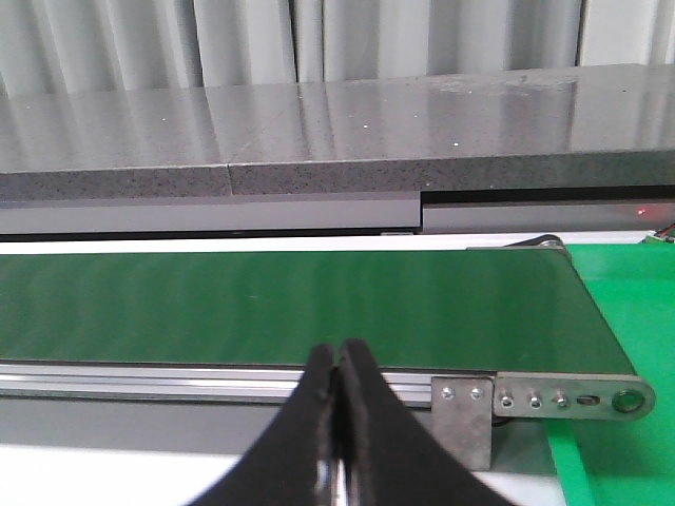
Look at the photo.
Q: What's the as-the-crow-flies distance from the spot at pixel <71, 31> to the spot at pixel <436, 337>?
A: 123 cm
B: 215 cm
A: A
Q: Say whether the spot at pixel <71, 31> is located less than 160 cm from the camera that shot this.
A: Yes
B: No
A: A
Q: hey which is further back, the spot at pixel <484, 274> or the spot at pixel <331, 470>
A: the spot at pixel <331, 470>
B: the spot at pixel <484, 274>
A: B
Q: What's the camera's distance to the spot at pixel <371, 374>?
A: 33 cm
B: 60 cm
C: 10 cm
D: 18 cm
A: C
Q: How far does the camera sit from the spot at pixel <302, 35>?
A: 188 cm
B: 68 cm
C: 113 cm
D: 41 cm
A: C
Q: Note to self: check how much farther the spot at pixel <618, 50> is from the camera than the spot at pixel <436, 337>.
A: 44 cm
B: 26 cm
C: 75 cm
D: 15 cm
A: C
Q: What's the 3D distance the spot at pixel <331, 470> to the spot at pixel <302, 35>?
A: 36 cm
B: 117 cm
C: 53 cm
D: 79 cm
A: B
